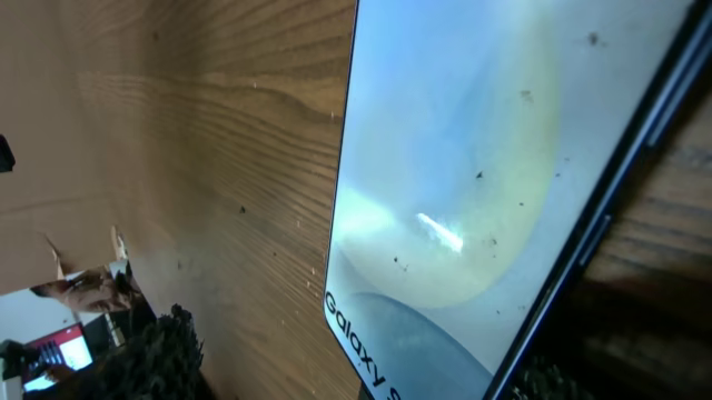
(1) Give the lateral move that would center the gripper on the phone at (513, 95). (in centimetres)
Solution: right: 3.1 centimetres
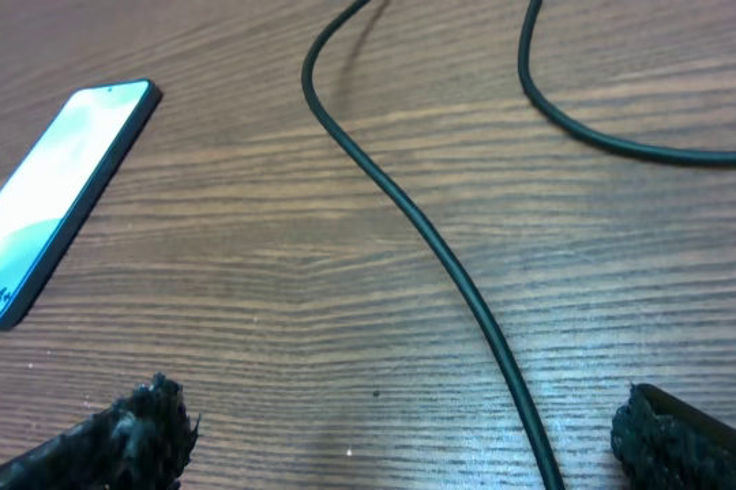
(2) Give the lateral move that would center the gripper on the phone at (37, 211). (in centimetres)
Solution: left: 20.4 centimetres
